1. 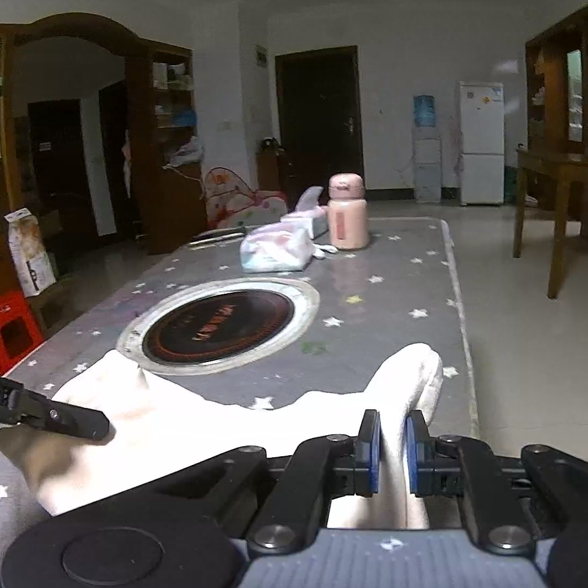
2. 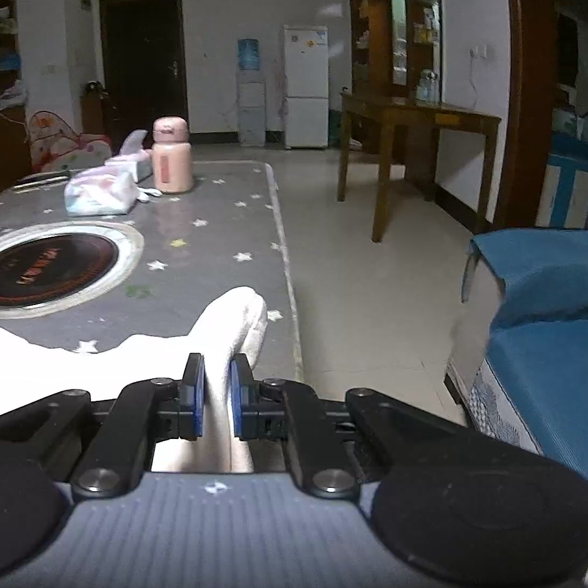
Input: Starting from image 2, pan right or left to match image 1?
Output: Left.
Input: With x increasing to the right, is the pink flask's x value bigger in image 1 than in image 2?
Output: Yes.
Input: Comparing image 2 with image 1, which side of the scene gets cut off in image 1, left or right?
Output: Right.
